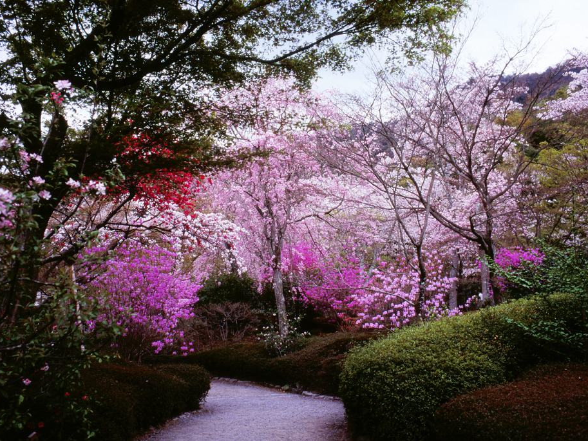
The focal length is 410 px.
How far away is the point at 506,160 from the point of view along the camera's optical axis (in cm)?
1833

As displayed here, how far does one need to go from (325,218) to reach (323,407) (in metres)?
7.27

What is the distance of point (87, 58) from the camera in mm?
5113

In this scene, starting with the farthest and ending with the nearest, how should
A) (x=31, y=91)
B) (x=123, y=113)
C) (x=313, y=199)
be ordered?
1. (x=313, y=199)
2. (x=123, y=113)
3. (x=31, y=91)

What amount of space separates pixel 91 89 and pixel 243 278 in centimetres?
1300

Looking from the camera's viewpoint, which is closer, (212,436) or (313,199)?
(212,436)

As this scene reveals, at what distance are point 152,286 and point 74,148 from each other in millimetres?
4132

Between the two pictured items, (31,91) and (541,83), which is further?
(541,83)

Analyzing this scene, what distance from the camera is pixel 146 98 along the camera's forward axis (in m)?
5.65

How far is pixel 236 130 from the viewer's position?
12063 mm

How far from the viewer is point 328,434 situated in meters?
5.50

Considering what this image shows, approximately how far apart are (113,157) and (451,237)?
1289cm

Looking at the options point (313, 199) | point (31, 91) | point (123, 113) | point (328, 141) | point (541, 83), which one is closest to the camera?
point (31, 91)

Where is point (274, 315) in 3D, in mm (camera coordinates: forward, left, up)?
(12869, 633, -2978)

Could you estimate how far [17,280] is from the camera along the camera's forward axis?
2334 millimetres

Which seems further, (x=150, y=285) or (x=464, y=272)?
(x=464, y=272)

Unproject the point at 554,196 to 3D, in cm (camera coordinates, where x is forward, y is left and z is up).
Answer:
(913, -568, 52)

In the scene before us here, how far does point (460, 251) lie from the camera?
1679 cm

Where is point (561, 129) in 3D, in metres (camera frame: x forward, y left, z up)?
(9.87, -6.30, 2.14)

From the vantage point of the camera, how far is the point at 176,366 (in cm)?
761

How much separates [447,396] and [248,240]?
10063mm

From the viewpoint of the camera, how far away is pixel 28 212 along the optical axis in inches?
96.0

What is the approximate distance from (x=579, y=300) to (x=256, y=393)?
6935 mm
